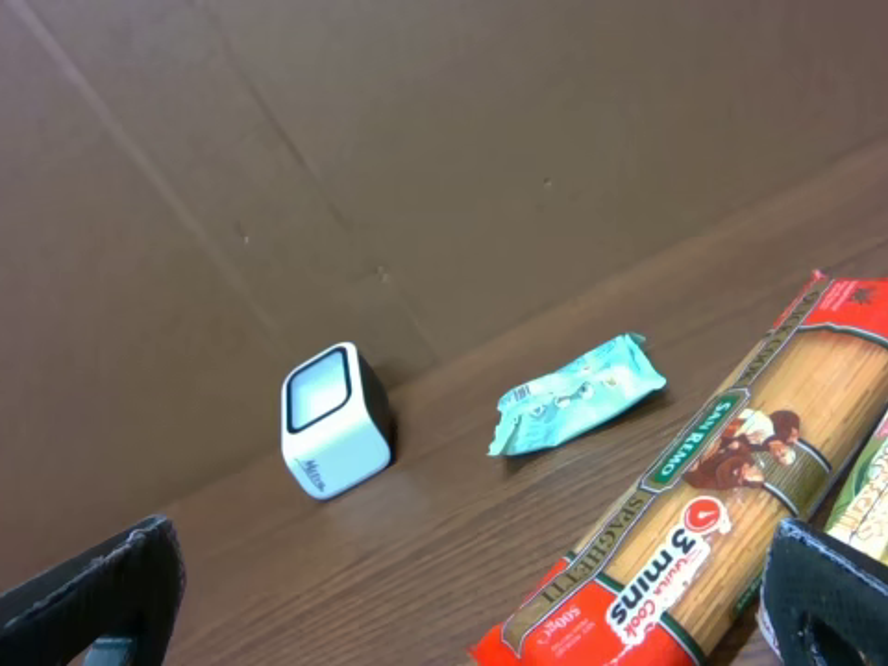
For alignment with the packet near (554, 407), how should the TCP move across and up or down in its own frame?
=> right: 5.7 centimetres, down: 16.1 centimetres
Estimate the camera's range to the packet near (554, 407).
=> 43.6 centimetres
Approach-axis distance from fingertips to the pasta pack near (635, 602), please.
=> 11.3 centimetres
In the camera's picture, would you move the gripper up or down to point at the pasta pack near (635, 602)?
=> down
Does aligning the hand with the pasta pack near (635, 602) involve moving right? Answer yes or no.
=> yes
